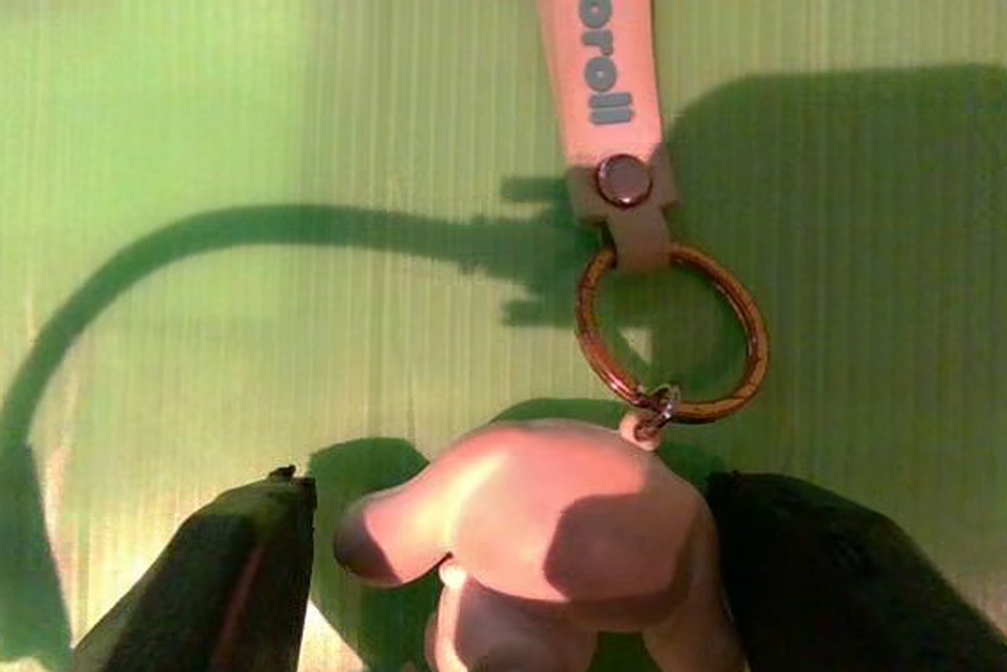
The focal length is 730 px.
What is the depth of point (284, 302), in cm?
11.4
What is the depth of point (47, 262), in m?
0.117
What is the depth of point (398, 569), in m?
0.091
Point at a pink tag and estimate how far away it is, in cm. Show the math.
Location: (599, 40)
Opposite edges: (562, 139), (661, 126)
Size in the image = √((661 − 562)² + (139 − 126)²) = 100 px
Real size ≈ 1.4 cm
Depth = focal length × real size / size in the image = 730 × 1.4 / 100 = 10.2 cm
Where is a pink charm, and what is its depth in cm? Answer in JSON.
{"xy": [560, 535], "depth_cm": 8.6}
